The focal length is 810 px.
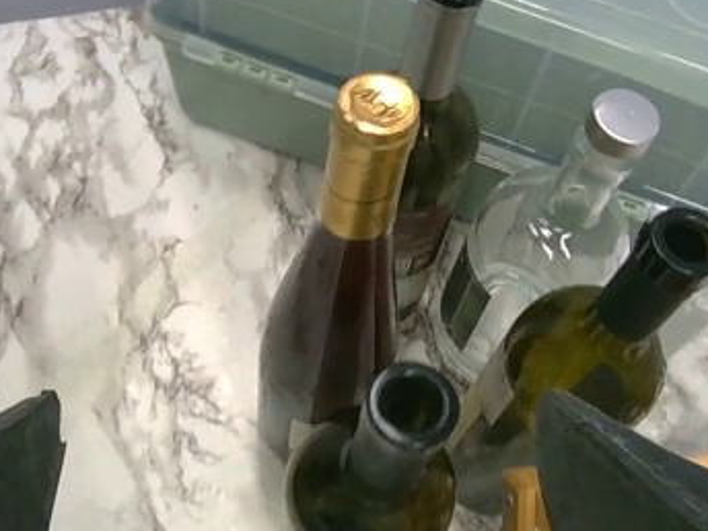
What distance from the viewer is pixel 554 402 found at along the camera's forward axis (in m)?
0.138

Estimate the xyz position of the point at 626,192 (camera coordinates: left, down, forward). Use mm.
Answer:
(-176, -47, 529)

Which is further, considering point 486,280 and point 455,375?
point 455,375

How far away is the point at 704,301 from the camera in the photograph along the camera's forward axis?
43.3 cm

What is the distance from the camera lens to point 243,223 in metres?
0.618

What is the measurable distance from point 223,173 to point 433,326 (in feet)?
0.669

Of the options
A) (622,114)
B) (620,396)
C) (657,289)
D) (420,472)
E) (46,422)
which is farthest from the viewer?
(622,114)

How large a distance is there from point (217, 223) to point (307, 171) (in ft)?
0.281

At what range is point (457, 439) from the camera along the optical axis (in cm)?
47.5

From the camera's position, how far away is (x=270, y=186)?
63.7cm

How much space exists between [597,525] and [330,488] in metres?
0.216

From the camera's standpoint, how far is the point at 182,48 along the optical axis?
55.2 cm

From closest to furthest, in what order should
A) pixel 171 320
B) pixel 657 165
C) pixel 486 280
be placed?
pixel 486 280 → pixel 657 165 → pixel 171 320

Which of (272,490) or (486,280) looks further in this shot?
(272,490)

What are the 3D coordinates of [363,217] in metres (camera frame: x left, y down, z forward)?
(-0.003, -0.018, 0.304)

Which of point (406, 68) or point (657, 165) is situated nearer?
point (406, 68)

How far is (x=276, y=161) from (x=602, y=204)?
29.6cm

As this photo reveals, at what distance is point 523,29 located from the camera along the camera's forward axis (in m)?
0.471

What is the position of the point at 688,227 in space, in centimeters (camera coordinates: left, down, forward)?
(-12.2, -1.4, 29.8)

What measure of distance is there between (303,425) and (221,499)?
0.112 meters

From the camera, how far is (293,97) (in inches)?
22.01

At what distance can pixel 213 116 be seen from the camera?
63.3cm

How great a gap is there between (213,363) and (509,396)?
0.799 ft
